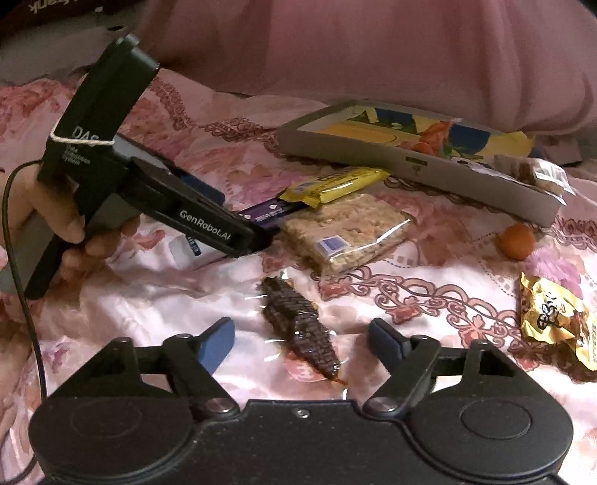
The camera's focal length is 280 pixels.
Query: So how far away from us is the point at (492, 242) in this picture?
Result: 21.1 centimeters or so.
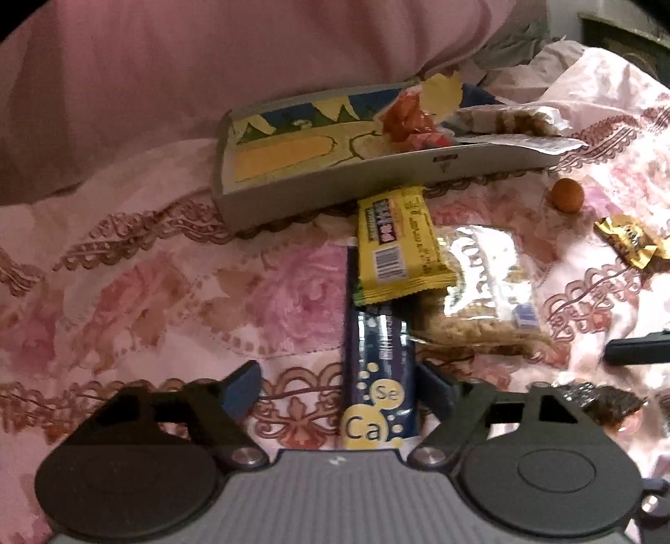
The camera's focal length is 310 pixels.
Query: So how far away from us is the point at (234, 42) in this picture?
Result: 39.2 centimeters or so.
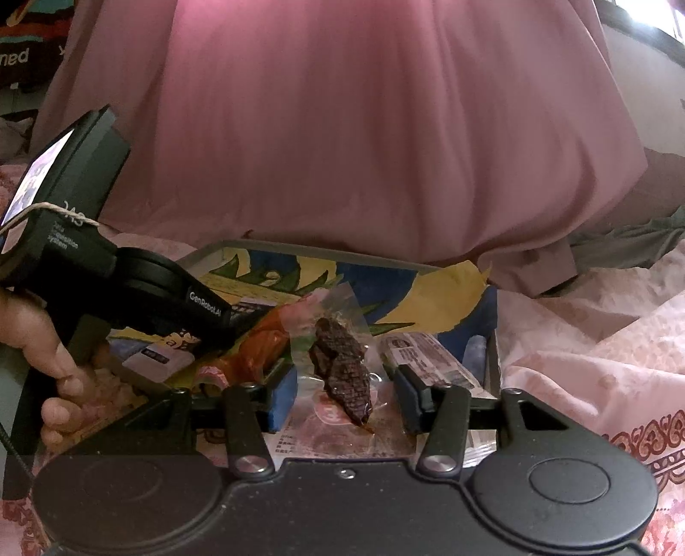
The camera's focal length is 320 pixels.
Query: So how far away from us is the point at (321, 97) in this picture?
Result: 45.8 centimeters or so.
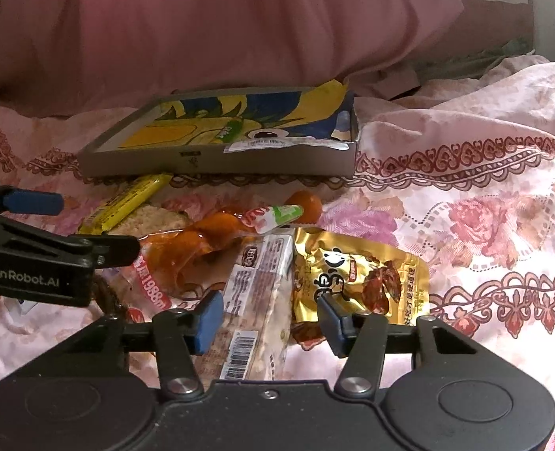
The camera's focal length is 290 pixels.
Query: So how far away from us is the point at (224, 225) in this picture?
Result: 21.1 centimeters or so.
